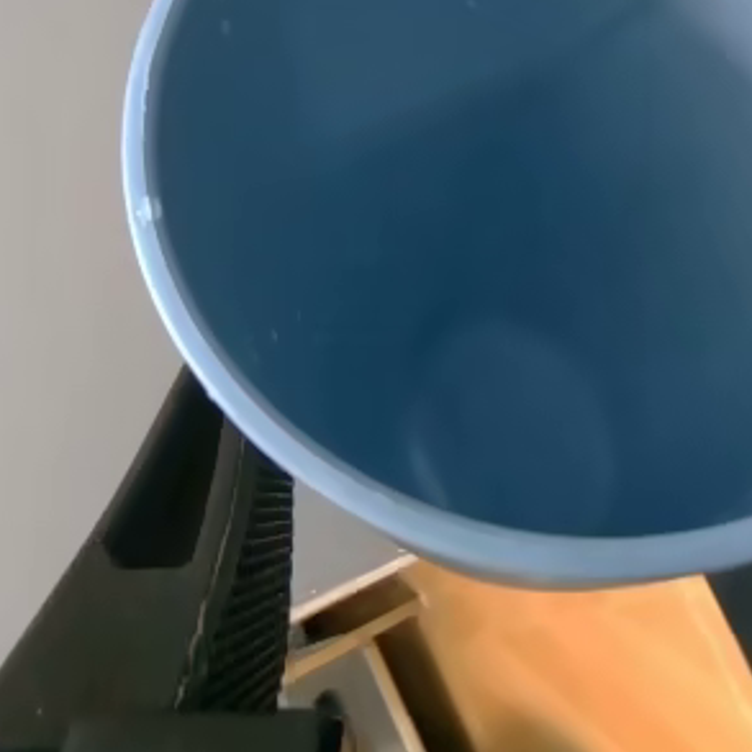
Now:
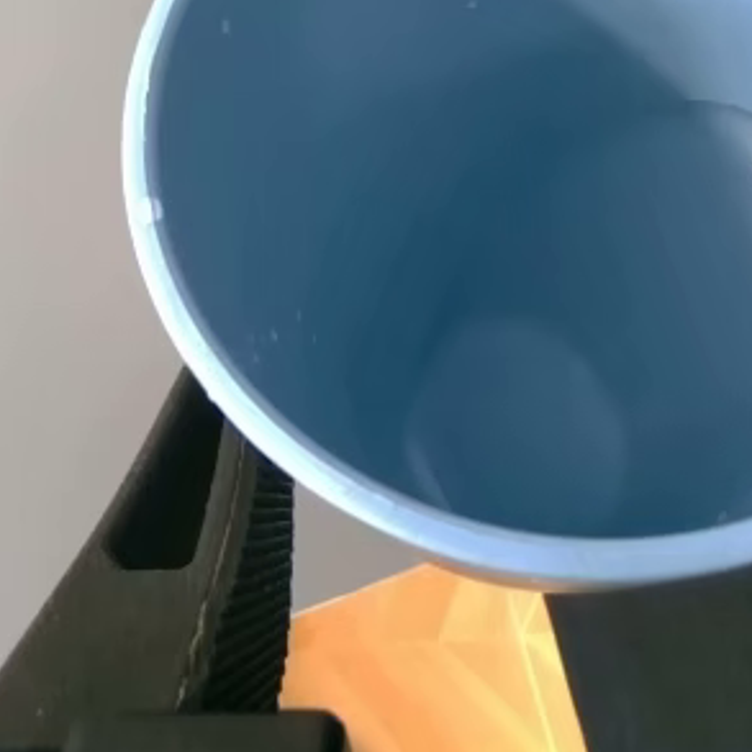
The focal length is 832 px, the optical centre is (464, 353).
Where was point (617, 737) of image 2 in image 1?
out of view
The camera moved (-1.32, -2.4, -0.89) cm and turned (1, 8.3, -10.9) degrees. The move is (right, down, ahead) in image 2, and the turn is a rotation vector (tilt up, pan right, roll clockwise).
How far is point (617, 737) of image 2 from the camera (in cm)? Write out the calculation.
Match in image 1: out of view, so can't triangulate
Depth ≈ 31.9 cm
